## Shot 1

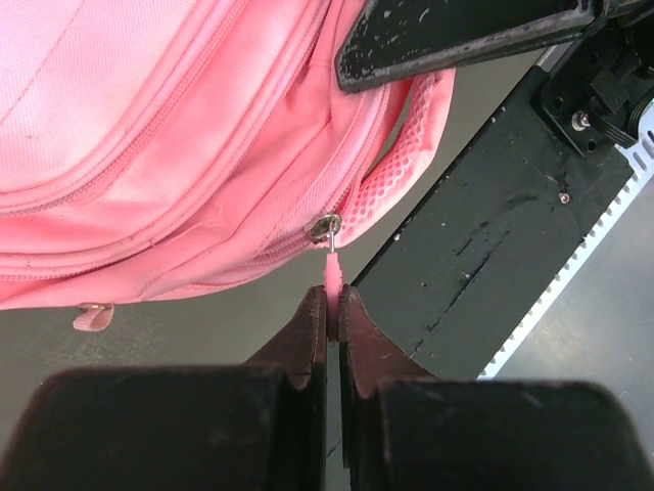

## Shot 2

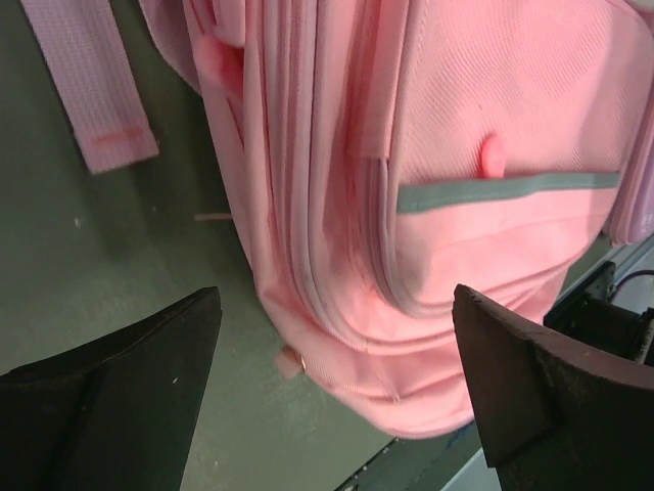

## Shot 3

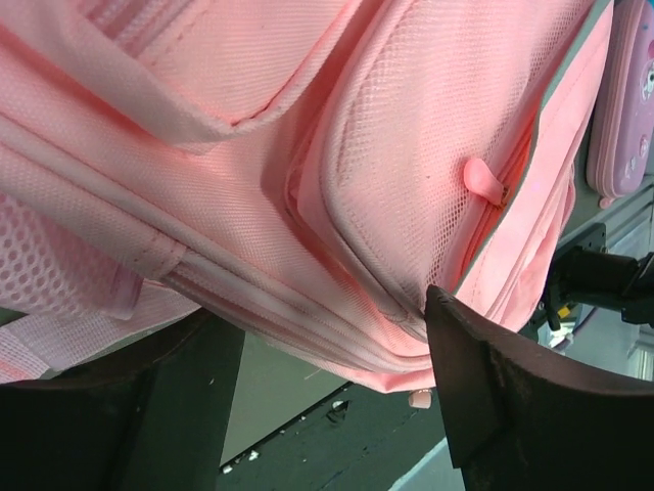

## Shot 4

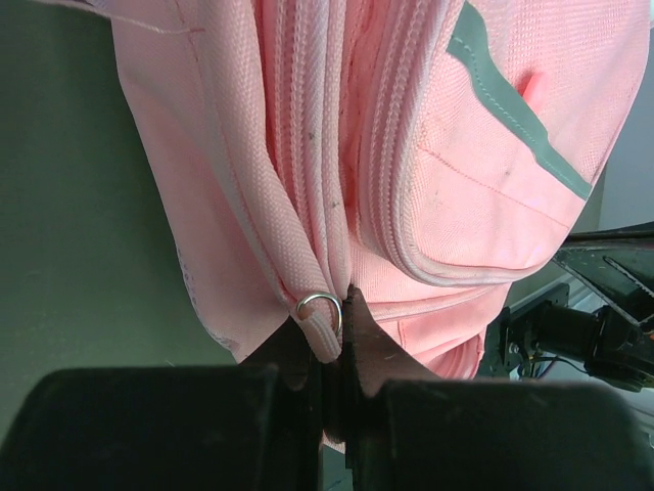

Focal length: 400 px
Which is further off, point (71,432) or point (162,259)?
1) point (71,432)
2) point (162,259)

2)

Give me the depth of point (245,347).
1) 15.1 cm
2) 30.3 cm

1)

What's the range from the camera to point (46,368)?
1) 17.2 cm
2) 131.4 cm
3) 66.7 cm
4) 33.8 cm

1)

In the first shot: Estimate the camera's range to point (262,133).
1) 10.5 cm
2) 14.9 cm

2)

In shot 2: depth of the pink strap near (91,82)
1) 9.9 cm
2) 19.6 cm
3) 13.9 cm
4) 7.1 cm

3)

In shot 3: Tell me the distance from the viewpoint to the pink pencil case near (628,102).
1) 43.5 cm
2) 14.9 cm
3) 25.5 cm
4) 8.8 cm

1)

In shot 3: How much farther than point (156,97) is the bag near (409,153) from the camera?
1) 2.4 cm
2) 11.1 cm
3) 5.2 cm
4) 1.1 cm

3)

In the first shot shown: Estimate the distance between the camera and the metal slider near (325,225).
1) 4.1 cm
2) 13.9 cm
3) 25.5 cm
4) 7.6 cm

2)

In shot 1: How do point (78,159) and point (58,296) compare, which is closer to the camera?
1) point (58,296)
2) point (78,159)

2)

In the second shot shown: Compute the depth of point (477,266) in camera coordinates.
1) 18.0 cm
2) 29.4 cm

1)

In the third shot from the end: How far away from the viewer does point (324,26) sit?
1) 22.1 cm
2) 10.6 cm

2)

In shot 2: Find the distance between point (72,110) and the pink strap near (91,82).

1.2 cm

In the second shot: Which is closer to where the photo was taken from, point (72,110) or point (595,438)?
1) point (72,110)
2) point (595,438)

2)

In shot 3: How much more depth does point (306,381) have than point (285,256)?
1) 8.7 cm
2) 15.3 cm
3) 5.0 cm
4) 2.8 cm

2)

